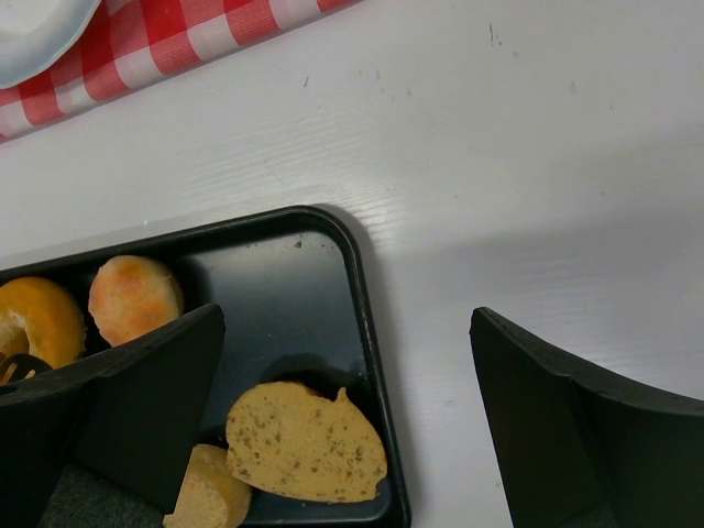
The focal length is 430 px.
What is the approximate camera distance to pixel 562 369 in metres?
0.089

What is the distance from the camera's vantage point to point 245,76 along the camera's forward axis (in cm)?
28.4

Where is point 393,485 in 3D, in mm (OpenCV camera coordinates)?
(20, 143, 272)

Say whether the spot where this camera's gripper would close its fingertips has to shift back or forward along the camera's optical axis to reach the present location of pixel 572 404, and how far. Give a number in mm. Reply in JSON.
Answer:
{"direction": "back", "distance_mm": 72}

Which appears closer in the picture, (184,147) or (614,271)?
(614,271)

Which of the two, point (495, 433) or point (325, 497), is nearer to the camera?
point (495, 433)

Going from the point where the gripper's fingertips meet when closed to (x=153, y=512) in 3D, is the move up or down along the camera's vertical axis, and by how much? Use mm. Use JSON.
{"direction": "down", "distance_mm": 41}

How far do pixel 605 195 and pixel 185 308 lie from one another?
0.286 metres

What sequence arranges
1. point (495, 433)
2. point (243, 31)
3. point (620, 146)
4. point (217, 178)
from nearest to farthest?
1. point (495, 433)
2. point (620, 146)
3. point (243, 31)
4. point (217, 178)

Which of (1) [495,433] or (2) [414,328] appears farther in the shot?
(2) [414,328]

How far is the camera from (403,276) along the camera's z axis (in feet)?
0.910

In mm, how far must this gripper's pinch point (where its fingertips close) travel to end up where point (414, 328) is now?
139

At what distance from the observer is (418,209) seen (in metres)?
0.270

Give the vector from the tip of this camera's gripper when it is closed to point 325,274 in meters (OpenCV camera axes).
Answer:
(-0.019, -0.010, 0.138)

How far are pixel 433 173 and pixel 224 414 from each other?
227 mm

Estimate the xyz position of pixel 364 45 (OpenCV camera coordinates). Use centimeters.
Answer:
(0.2, -13.3, 26.6)

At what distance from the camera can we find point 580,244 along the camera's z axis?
0.252 metres

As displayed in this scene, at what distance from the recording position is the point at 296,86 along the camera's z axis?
0.278 m

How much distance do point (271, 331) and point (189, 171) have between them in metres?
0.126

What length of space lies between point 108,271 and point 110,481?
234 mm

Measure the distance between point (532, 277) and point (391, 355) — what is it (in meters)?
0.102

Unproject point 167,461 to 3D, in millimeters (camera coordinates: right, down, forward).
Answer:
(-49, 51, 108)

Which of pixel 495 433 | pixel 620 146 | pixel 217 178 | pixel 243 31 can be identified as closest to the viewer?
pixel 495 433

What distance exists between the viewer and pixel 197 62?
282 mm

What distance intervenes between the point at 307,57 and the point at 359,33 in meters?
0.036

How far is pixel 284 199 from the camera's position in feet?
0.947

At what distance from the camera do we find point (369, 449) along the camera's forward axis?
27.0 centimetres
